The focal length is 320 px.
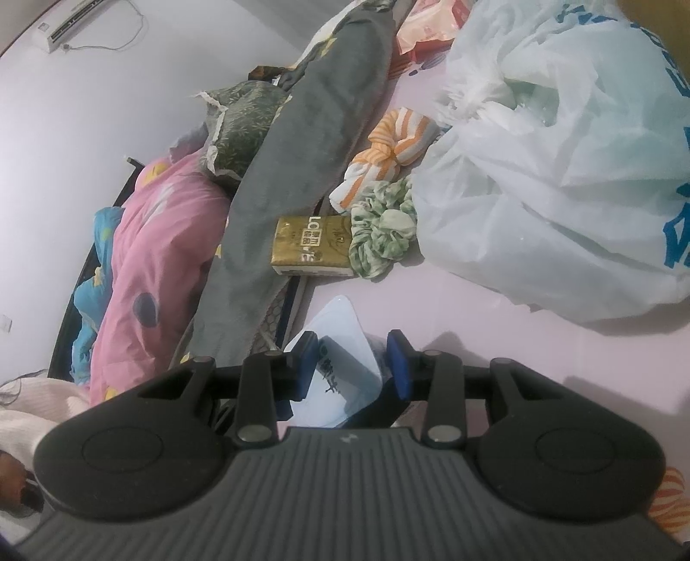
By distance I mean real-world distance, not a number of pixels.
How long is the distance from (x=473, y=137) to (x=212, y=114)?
0.833m

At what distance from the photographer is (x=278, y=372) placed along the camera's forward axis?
9.4cm

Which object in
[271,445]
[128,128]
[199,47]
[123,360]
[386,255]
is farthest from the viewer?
[199,47]

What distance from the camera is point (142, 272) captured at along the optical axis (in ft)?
1.319

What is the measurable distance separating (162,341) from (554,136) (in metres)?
0.503

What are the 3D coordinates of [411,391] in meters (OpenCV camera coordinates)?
(0.018, 0.038, 0.091)

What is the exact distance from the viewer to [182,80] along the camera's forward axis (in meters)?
2.063

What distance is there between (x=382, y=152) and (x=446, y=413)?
265 millimetres

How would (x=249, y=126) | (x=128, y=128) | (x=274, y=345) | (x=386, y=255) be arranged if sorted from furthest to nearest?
(x=128, y=128) → (x=249, y=126) → (x=274, y=345) → (x=386, y=255)

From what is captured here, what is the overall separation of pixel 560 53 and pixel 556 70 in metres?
0.012

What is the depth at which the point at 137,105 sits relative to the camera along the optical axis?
1.835 metres

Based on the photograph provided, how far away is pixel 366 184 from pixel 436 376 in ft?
0.761

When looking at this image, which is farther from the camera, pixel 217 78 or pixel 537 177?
pixel 217 78

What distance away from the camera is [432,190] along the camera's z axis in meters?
0.177

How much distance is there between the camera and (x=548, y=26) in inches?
4.15

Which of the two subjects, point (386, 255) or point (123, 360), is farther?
point (123, 360)

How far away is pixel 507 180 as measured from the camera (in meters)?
0.119

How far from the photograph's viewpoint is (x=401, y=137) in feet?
0.948

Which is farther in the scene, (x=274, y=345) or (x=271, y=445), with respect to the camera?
(x=274, y=345)

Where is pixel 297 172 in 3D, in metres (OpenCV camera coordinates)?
(-0.059, -0.101, 0.344)

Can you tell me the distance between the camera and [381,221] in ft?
0.788

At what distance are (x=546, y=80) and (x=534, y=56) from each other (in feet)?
0.065

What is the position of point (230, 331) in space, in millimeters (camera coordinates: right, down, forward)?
(-115, 64, 287)
